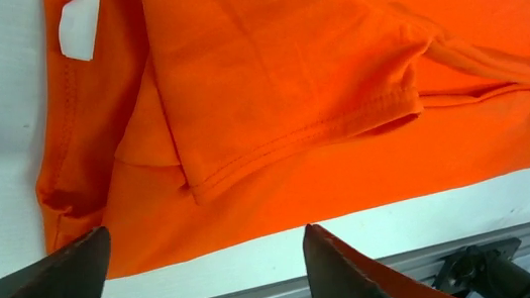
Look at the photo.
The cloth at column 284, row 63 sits 104 mm from the gripper's fingertips.
